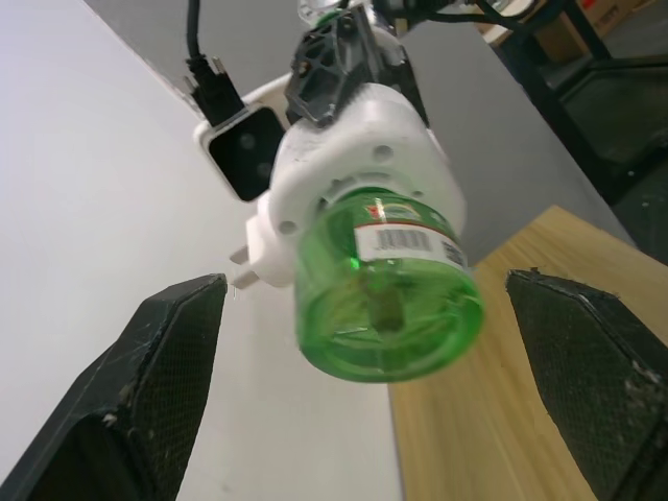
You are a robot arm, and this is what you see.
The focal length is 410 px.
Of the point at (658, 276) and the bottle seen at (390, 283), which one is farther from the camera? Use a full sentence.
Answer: Ranking the bottle seen at (390, 283) and the point at (658, 276) by depth, the farther comes out as the point at (658, 276).
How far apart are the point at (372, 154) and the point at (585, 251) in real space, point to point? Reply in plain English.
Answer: Straight-line distance, the point at (372, 154) to the point at (585, 251): 411 mm.
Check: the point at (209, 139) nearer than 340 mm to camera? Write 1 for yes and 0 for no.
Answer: 1
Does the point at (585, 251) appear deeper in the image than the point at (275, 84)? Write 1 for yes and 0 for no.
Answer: 1
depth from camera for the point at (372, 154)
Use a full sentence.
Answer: The picture puts the point at (372, 154) at a depth of 114 mm.
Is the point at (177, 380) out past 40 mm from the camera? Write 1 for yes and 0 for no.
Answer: 1
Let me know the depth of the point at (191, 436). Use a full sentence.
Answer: The z-distance from the camera to the point at (191, 436) is 78 mm.
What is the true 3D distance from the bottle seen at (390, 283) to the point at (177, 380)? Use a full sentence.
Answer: distance from the bottle seen at (390, 283) to the point at (177, 380) is roughly 47 mm
